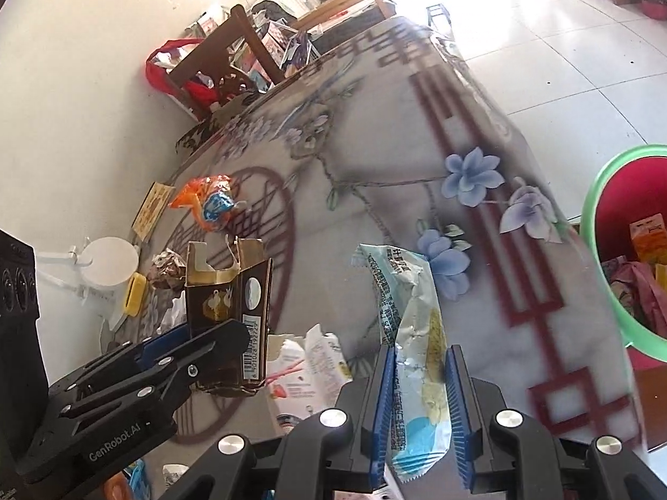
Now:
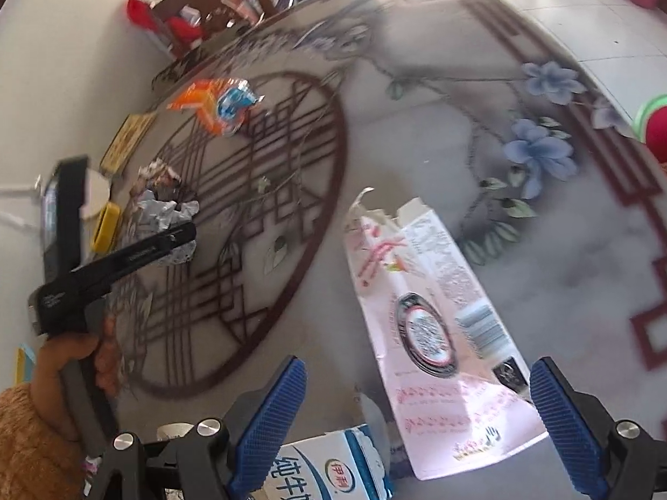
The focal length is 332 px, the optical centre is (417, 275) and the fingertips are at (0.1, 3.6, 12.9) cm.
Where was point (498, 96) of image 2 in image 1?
[413, 202]
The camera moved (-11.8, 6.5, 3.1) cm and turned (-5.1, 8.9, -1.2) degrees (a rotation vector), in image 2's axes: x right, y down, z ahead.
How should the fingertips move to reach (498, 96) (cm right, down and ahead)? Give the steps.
Same point in image 1: (413, 202)
Lens distortion: too large to triangulate
Estimated depth ≈ 25.4 cm
Right of the camera ≈ 7.1 cm
Down from the camera ≈ -15.7 cm
From the fingertips = (right, down, depth) − fingertips = (7.1, -15.7, 25.4) − (0.1, 3.6, 12.9) = (7.0, -19.3, 12.5) cm
Between the fingers? no
